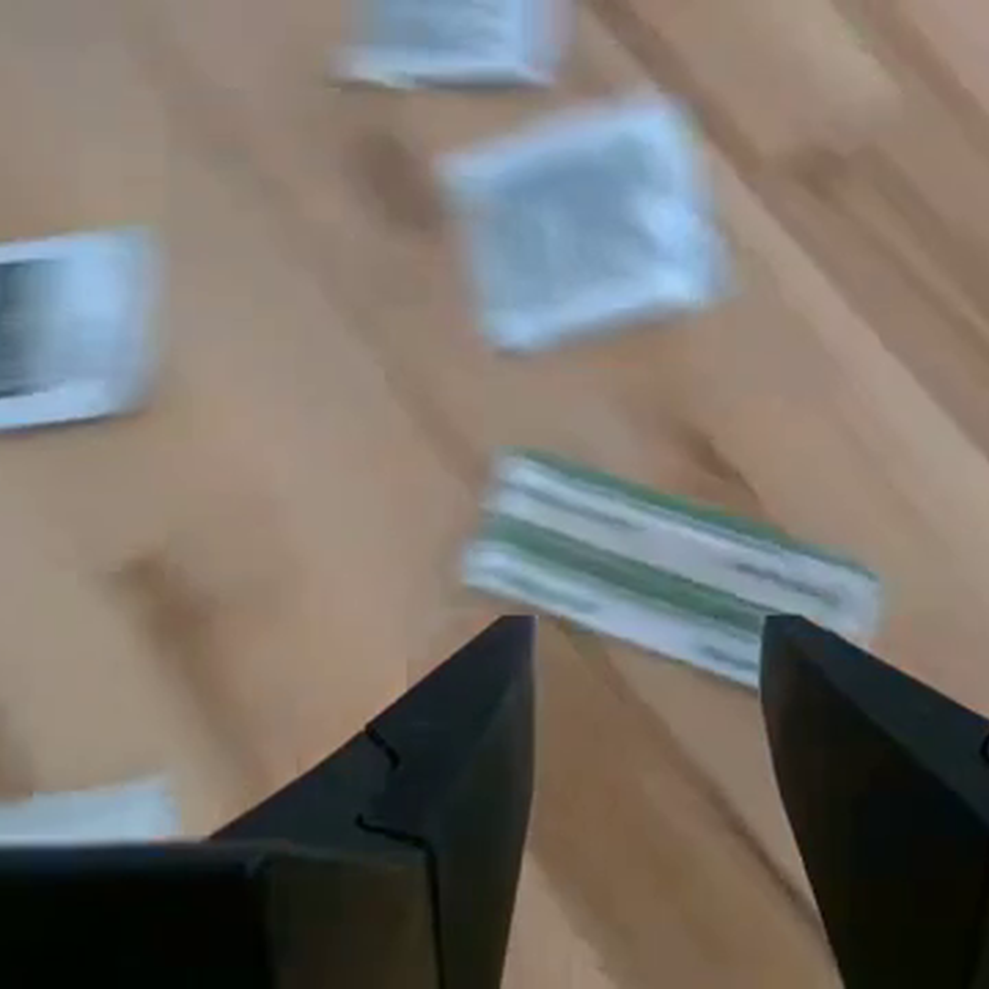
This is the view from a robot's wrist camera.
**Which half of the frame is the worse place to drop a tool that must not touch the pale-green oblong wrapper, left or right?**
Right.

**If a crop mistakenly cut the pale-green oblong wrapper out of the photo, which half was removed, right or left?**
Right.

